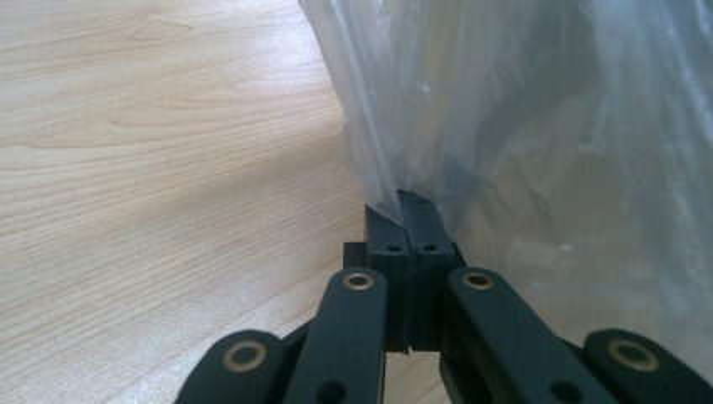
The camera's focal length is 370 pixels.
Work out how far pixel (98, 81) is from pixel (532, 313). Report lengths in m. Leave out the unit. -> 0.193
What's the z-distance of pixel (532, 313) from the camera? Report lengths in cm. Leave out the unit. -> 6.2
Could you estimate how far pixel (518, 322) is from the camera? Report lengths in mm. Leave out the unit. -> 60
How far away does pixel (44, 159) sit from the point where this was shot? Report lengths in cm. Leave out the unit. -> 13.8
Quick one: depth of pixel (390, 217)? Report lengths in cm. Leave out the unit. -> 9.8
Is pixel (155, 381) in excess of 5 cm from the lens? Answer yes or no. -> yes
